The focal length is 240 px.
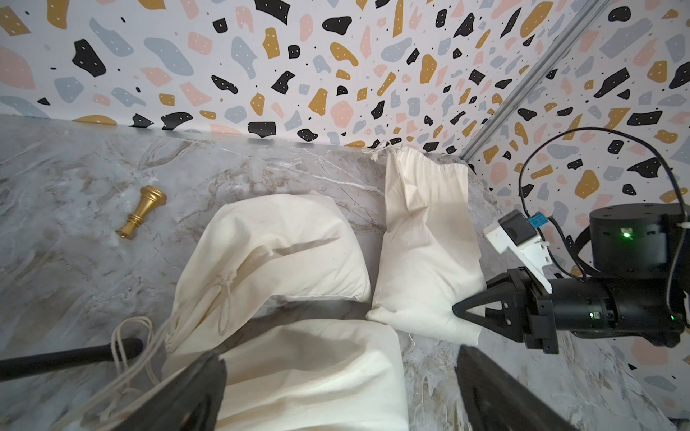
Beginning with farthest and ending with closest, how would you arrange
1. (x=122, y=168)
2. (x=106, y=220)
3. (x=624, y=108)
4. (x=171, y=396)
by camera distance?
(x=624, y=108)
(x=122, y=168)
(x=106, y=220)
(x=171, y=396)

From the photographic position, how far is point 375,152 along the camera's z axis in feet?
1.996

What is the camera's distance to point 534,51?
1.953 ft

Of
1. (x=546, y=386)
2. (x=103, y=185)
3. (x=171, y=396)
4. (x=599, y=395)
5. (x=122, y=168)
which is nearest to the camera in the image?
(x=171, y=396)

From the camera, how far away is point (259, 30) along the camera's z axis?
1.209 feet

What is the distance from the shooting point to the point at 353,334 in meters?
0.258

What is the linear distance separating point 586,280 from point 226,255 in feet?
1.306

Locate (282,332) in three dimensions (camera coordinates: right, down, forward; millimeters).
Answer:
(-62, 107, 256)

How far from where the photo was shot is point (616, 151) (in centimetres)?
54.2

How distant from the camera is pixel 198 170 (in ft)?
1.260

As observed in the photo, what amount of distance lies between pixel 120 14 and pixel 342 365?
1.523ft

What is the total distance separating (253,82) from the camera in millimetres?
422

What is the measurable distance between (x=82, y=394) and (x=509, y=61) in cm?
90.3

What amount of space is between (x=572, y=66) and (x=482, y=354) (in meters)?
0.828

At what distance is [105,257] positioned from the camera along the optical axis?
273mm

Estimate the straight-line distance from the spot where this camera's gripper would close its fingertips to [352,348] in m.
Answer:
0.162

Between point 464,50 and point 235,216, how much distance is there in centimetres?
57.8

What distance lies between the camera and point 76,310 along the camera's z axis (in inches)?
9.46

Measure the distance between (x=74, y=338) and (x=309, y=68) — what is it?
466mm

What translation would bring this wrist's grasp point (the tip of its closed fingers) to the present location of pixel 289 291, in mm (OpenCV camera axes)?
(-49, 10, 138)

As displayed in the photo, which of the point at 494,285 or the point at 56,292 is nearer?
the point at 56,292

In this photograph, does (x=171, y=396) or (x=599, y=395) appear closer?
(x=171, y=396)

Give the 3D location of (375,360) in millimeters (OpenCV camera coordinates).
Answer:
(33, 122, 231)

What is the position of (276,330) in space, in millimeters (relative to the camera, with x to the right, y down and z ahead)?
(-68, 106, 257)

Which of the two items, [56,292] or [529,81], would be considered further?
[529,81]

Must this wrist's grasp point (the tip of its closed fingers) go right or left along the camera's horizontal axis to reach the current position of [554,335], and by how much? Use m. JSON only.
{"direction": "right", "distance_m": 0.227}

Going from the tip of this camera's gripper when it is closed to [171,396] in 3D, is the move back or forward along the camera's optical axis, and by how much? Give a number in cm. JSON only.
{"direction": "back", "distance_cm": 2.7}
